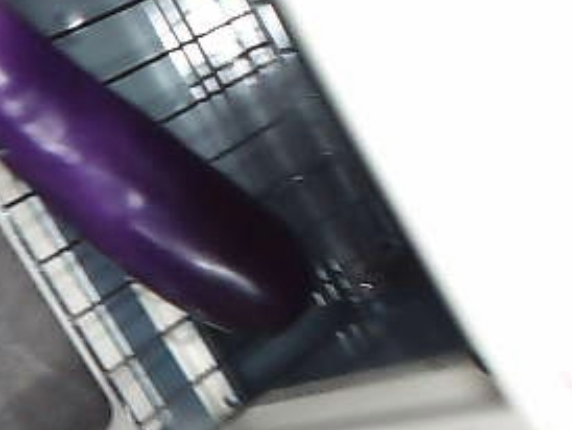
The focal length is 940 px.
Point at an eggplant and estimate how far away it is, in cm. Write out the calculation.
Pixel: (84, 157)
Opposite edges: (16, 174), (95, 79)
Size in pixels = sqrt((95 - 16)**2 + (174 - 79)**2) = 124 px
True size ~ 4.1 cm
Depth = focal length * true size / size in pixels = 940 * 4.1 / 124 = 31.1 cm
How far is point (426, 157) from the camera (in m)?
0.268
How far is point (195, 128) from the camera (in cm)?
42.6
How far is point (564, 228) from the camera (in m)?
0.295
